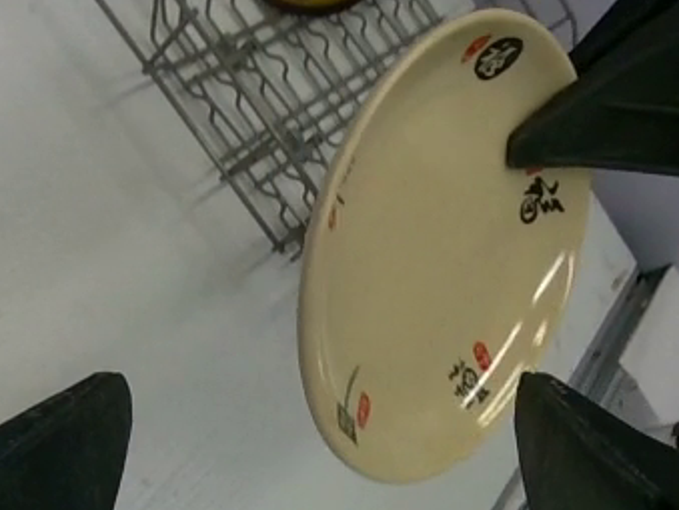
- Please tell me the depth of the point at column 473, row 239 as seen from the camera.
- It's 10.8 inches away.
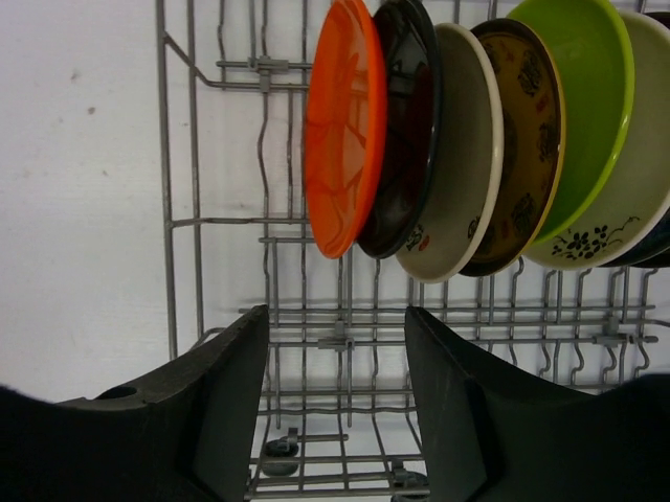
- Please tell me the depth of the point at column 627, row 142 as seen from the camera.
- It's 8.6 inches away.
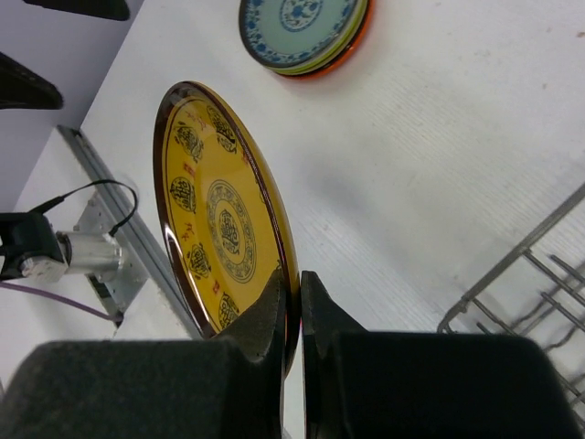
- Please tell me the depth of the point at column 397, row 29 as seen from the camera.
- It's 14.7 inches away.
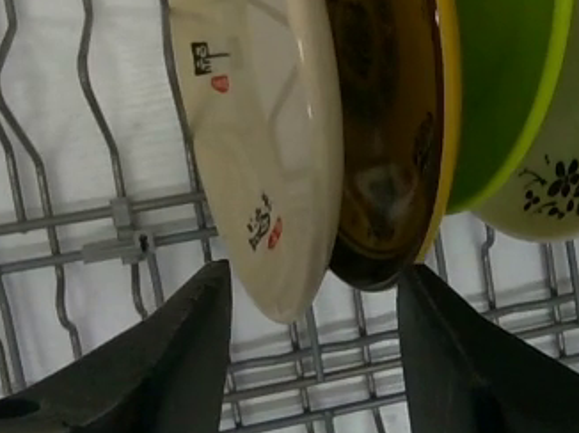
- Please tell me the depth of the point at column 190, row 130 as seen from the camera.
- It's 9.9 inches away.
